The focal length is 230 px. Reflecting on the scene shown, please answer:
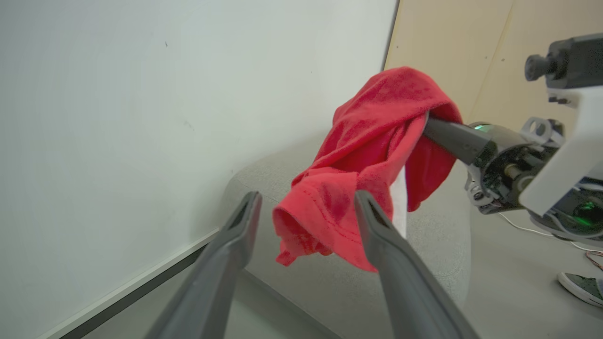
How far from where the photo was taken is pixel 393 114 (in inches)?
6.62

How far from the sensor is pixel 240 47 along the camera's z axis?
1.961 feet

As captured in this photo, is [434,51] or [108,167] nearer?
[108,167]

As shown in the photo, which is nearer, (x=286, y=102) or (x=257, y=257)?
(x=257, y=257)

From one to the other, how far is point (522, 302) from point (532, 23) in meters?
1.13

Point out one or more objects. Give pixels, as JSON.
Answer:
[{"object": "shoe", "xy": [582, 286]}]

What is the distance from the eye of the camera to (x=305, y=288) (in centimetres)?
46.3

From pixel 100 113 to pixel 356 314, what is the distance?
1.926ft

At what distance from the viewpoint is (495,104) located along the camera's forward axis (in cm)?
111.2

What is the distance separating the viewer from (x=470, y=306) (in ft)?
2.21

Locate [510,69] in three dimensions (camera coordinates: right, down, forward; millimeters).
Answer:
(965, -510, 1014)

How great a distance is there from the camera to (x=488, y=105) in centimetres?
113.7

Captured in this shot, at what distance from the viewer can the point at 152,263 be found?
59.0 centimetres

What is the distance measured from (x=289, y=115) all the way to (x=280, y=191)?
457 mm

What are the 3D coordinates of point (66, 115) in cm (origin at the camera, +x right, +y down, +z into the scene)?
(-38.8, -10.6, 35.9)

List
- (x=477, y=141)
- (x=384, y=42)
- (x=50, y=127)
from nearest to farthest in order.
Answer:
(x=477, y=141), (x=50, y=127), (x=384, y=42)

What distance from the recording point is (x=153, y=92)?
0.46m

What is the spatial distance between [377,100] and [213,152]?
21.62 inches
